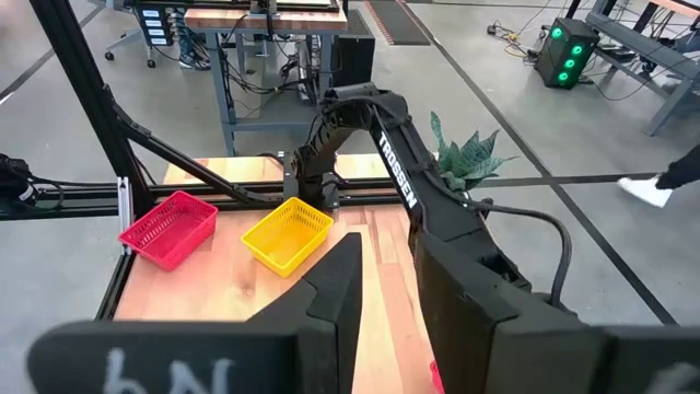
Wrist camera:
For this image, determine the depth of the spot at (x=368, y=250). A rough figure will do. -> 75 cm
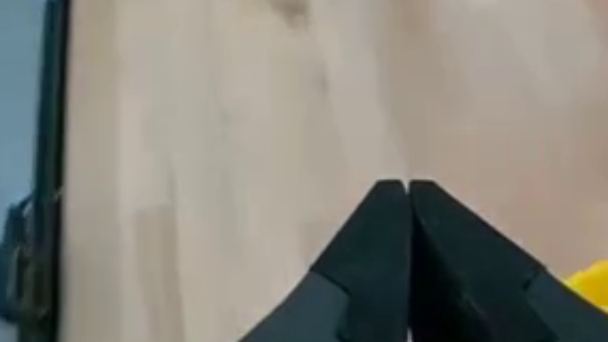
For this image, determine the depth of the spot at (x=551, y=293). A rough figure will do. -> 7 cm
